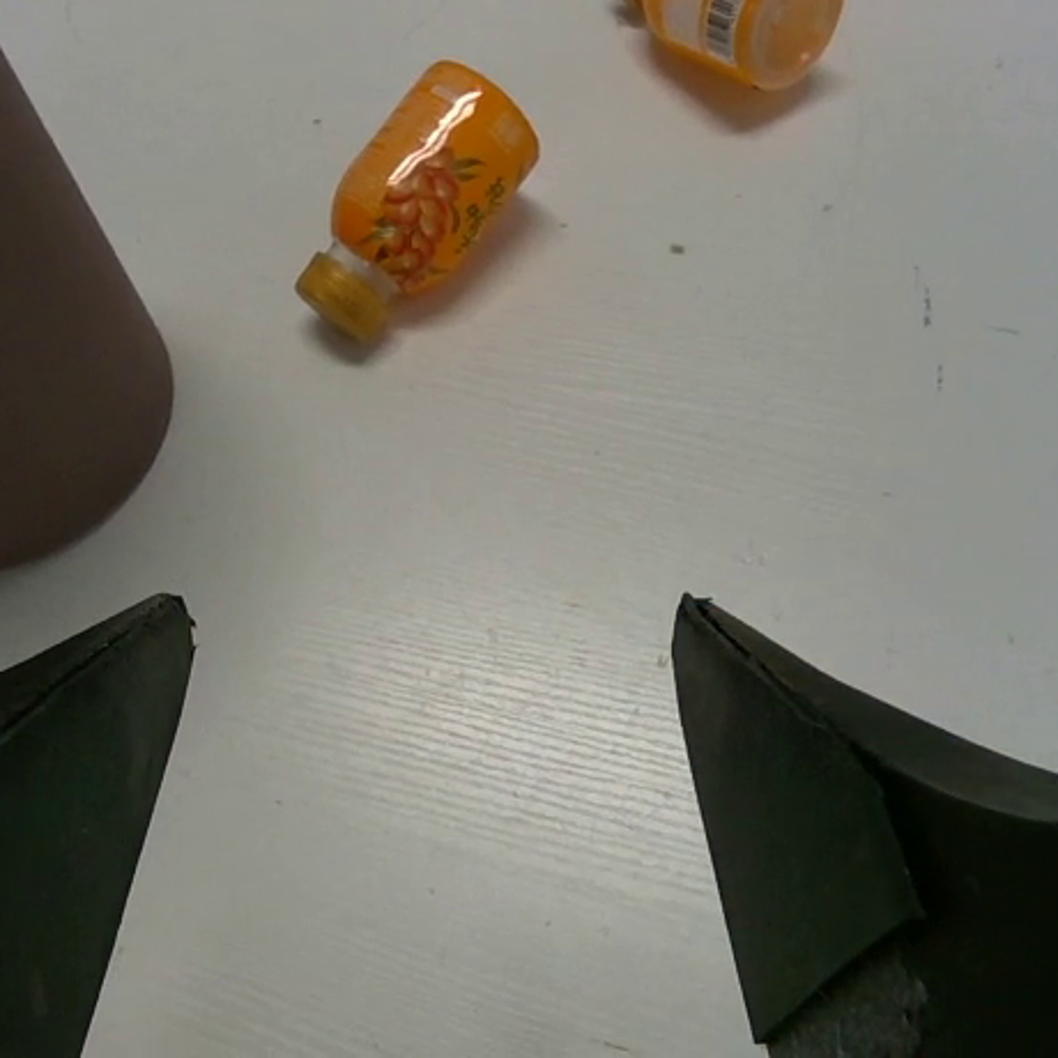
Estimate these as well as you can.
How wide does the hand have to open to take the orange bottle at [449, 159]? about 6.2 cm
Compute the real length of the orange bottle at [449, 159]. about 11.9 cm
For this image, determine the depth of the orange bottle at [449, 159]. about 37.3 cm
